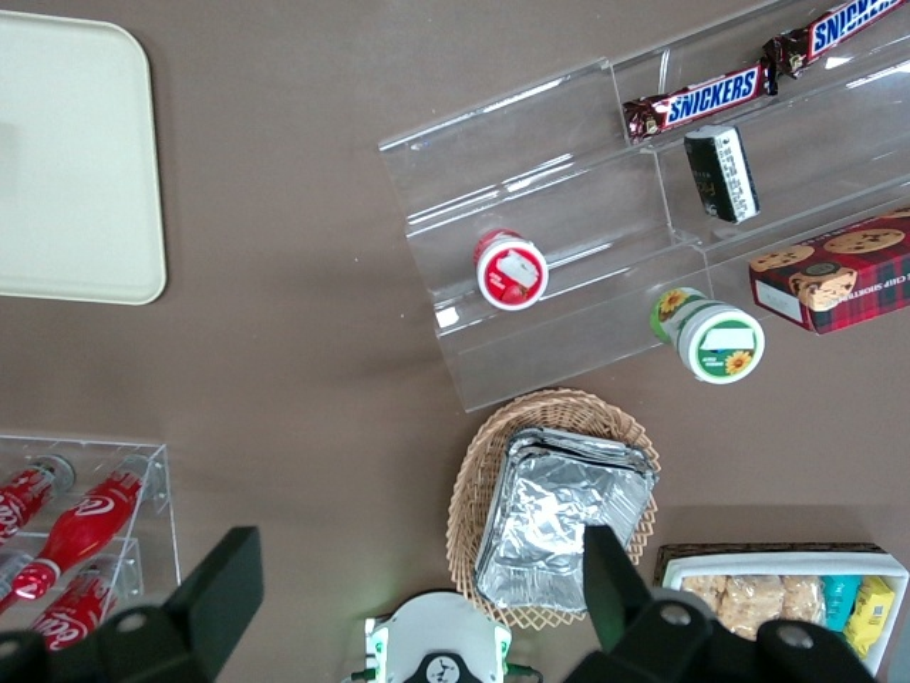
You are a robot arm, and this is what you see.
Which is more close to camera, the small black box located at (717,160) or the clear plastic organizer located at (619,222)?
the small black box

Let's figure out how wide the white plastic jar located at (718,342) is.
49 millimetres

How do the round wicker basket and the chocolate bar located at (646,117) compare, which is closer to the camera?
the chocolate bar

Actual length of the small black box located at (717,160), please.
77 millimetres

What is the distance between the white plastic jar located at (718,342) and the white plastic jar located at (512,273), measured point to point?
147 millimetres

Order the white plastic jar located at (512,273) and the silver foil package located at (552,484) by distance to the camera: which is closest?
the white plastic jar

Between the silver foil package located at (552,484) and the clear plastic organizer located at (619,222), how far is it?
273 millimetres

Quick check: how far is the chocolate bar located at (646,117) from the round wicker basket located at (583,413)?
305 millimetres

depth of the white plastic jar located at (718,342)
376 millimetres

